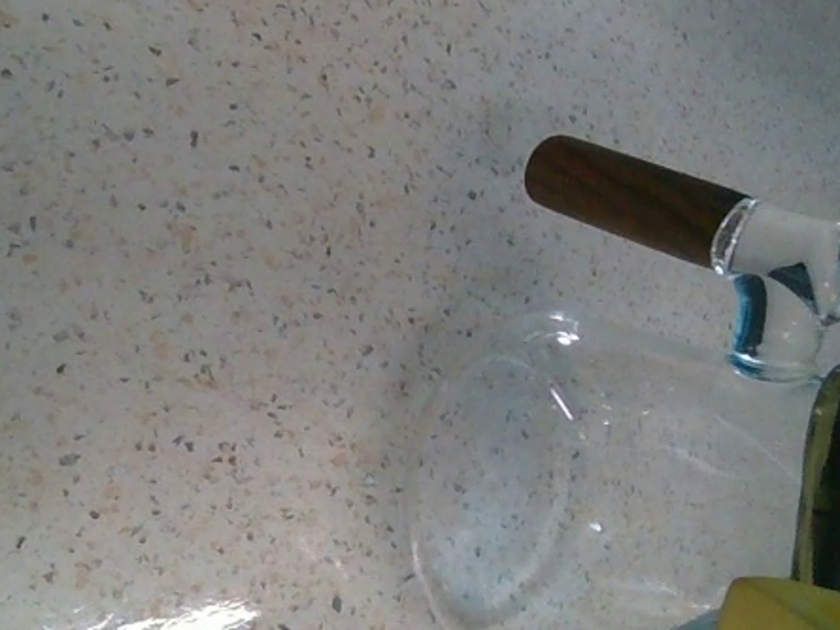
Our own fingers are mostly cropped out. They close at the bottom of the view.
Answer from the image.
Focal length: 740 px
Operator: How far is the fingertip position from the dark wooden handle, in centimeters? Round it. Number only.
Robot: 14
